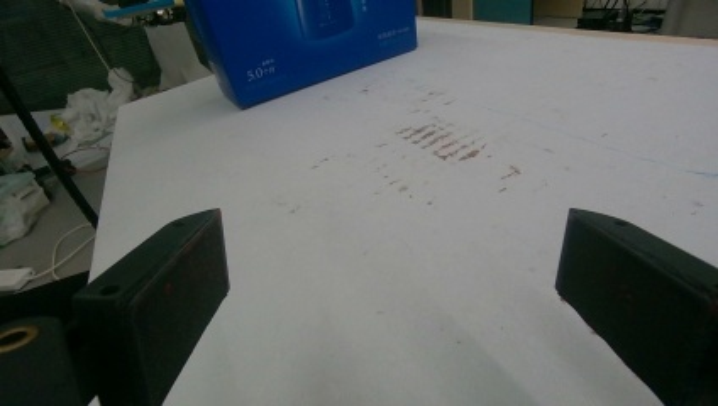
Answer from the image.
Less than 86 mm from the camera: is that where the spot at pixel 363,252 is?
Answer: no
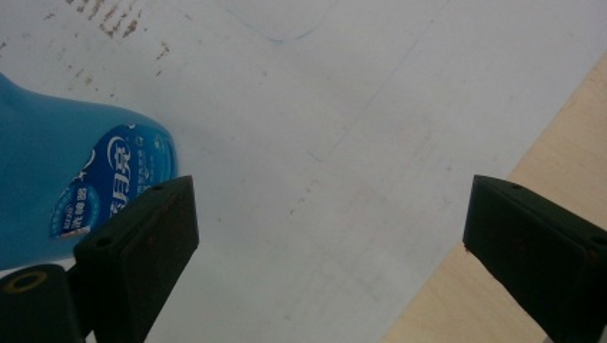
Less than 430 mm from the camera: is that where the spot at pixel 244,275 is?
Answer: yes
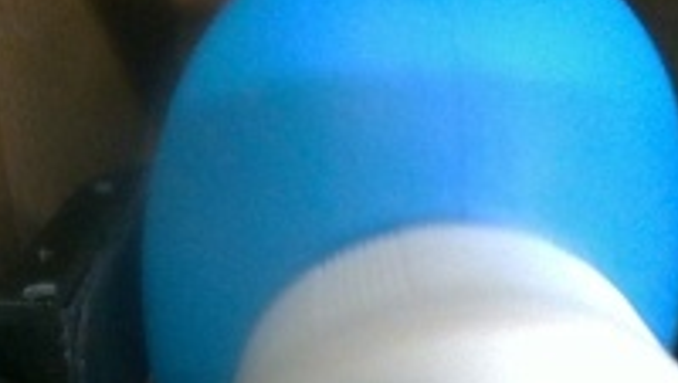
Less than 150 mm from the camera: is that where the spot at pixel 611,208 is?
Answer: yes
